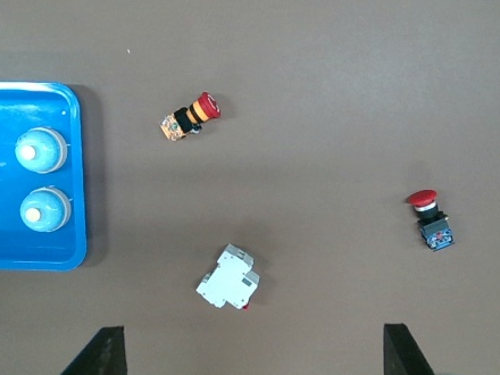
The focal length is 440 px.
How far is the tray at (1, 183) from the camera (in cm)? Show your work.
Physical span ≈ 26.2 cm
Edge pixels: (1, 82), (1, 268)
Apparent span = 268 - 82 = 186 px
Distance from the camera = focal length · physical span / apparent span = 440 · 26.2 / 186 = 62.0 cm
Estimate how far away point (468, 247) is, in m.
0.620
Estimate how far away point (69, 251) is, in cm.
63.2
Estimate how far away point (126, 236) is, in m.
0.641
